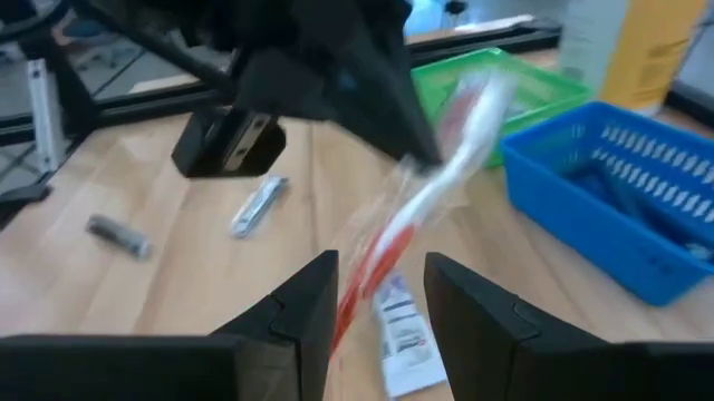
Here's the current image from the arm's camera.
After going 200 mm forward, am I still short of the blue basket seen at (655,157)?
Nope
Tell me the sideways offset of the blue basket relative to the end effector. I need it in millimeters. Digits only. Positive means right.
220
